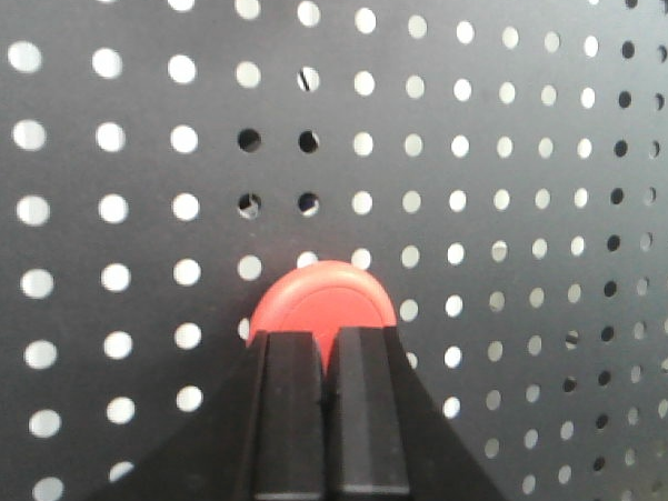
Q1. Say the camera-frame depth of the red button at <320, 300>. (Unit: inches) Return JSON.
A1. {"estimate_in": 5.2}

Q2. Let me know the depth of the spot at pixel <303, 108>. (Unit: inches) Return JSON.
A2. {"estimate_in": 5.6}

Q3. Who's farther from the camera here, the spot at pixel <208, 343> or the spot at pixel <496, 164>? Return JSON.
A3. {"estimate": "spot at pixel <496, 164>"}

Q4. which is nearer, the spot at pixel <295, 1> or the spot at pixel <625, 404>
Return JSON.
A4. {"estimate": "spot at pixel <295, 1>"}

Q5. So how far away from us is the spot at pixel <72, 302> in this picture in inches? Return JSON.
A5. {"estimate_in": 5.1}

